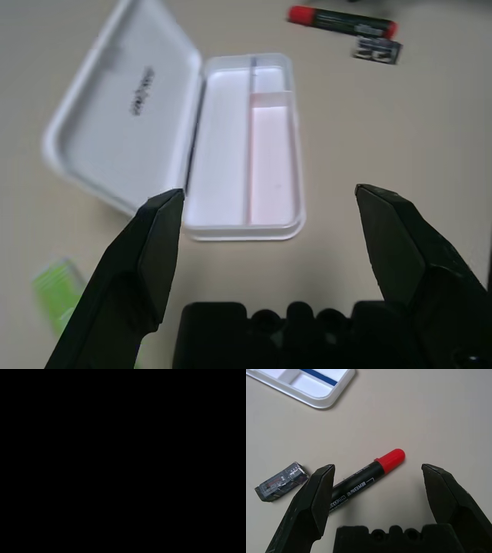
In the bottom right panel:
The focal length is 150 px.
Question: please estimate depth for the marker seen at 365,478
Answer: The marker seen at 365,478 sits about 6 inches away.

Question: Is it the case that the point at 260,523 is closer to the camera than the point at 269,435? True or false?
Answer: true

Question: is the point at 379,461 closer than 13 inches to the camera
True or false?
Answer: true

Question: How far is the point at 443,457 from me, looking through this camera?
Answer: Its depth is about 7 inches.

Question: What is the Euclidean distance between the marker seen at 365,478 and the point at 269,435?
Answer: Roughly 5 inches.

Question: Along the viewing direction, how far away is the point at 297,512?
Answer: Roughly 3 inches.

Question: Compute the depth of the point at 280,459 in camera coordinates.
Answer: Its depth is about 6 inches.

